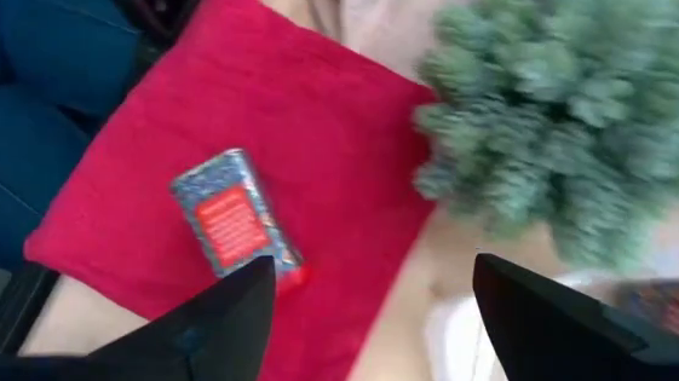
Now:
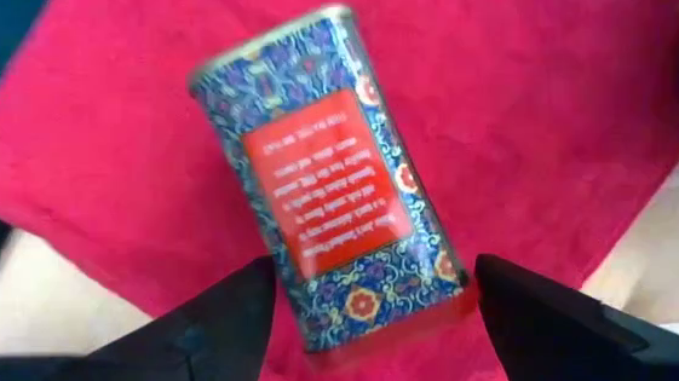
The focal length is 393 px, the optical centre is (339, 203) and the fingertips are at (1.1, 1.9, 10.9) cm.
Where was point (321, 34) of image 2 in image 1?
[226, 161]
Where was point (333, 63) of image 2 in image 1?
[232, 173]
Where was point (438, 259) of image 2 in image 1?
[285, 253]
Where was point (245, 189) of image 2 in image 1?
[196, 233]
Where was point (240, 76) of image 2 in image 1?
[192, 182]
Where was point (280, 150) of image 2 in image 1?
[211, 212]
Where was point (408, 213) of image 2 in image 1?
[269, 234]
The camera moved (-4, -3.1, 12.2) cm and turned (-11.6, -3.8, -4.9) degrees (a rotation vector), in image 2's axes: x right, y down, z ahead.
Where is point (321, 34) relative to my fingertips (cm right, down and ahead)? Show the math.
Match in image 1: (226, 161)
Lens distortion: small
Without the rotation = (226, 161) rotated by (11.6, 3.8, 4.9) degrees = (257, 70)
Shift in x = 257 - 321 = -64 px
Pixels from centre = 257 - 339 = -82 px
Depth = (focal length * move right - pixels from centre * move ahead) / shift = (393 * (-4) - (-82) * 12.2) / (-64) = (-1572 - (-1000.4)) / (-64) = -571.6 / (-64) = 8.9 cm
Right of the camera = (x - centre x) * depth / focal length = (321 - 339) * 8.9 / 393 = -0.4 cm
Down from the camera = (y - centre y) * depth / focal length = (34 - 203) * 8.9 / 393 = -3.8 cm
Offset = (right, down, depth) - fingertips = (-0.4, -3.8, 8.9) - (1.1, 1.9, 10.9) = (-1.5, -5.7, -2.0) cm
Between the fingers? no
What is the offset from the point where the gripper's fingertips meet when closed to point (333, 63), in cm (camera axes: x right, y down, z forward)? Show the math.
Match in image 1: (232, 173)
Lens distortion: small
Without the rotation = (232, 173) rotated by (11.6, 3.8, 4.9) degrees = (262, 83)
Shift in x = 262 - 333 = -71 px
Pixels from centre = 262 - 339 = -77 px
Depth = (focal length * move right - pixels from centre * move ahead) / shift = (393 * (-4) - (-77) * 12.2) / (-71) = (-1572 - (-939.4)) / (-71) = -632.6 / (-71) = 8.9 cm
Right of the camera = (x - centre x) * depth / focal length = (333 - 339) * 8.9 / 393 = -0.1 cm
Down from the camera = (y - centre y) * depth / focal length = (63 - 203) * 8.9 / 393 = -3.2 cm
Offset = (right, down, depth) - fingertips = (-0.1, -3.2, 8.9) - (1.1, 1.9, 10.9) = (-1.2, -5.1, -2.0) cm
Between the fingers? no
